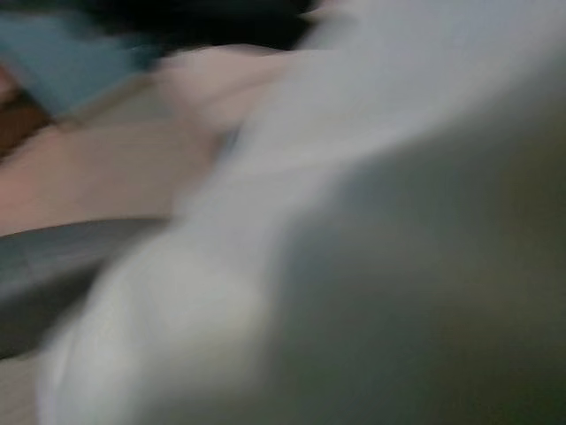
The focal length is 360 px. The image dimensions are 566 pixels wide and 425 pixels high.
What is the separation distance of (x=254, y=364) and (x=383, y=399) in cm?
3.8

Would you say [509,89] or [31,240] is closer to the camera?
[509,89]

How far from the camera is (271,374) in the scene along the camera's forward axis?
8.7cm

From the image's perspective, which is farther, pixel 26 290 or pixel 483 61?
pixel 26 290

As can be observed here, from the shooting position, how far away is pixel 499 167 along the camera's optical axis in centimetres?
8.4

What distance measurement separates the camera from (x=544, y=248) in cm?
8.8

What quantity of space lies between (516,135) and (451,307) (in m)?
0.044

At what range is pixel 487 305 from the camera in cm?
9.0

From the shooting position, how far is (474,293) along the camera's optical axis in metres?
0.090

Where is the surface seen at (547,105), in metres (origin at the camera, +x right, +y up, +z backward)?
(0.058, 0.023, -0.078)

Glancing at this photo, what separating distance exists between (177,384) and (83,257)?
22.7 cm

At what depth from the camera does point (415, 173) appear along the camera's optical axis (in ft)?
0.286

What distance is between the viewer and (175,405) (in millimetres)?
85

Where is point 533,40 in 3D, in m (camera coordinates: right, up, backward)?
(0.056, 0.037, -0.079)

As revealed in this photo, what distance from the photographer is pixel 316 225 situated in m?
0.092

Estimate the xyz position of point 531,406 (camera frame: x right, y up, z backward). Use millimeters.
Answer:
(71, -57, -102)

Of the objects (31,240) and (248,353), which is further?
(31,240)

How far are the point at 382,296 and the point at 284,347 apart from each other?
28 mm

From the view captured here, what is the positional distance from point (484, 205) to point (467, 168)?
10mm

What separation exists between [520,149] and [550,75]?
1.6cm

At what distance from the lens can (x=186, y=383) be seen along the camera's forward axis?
0.085m
